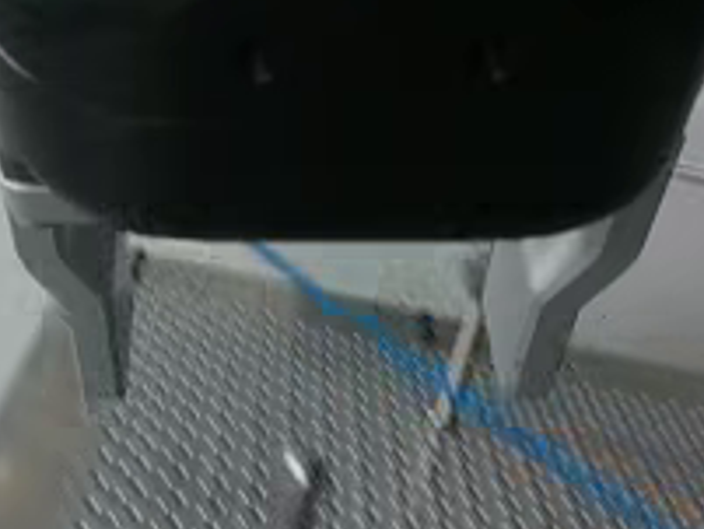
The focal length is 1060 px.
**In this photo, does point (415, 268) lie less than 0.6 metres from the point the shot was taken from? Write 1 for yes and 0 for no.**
0

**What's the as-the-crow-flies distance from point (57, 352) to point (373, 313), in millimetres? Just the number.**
248

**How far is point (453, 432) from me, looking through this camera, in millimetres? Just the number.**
645

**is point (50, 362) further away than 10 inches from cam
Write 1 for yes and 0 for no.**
1

